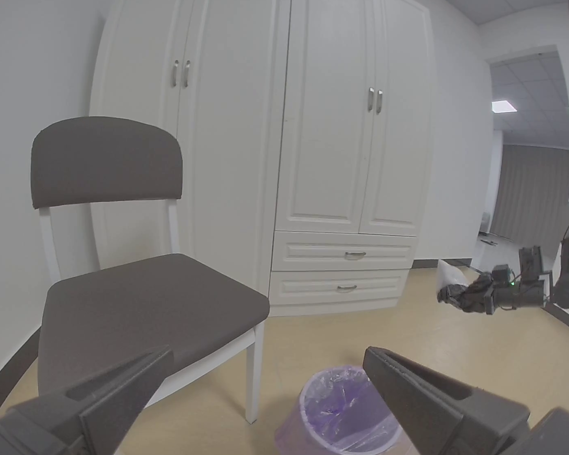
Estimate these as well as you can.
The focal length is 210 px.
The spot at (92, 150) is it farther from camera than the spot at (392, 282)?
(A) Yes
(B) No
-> B
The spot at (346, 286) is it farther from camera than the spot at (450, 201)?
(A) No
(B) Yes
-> A
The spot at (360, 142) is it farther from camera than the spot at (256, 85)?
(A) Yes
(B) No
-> A
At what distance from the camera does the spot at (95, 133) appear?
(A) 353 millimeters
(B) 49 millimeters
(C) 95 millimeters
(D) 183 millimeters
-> A
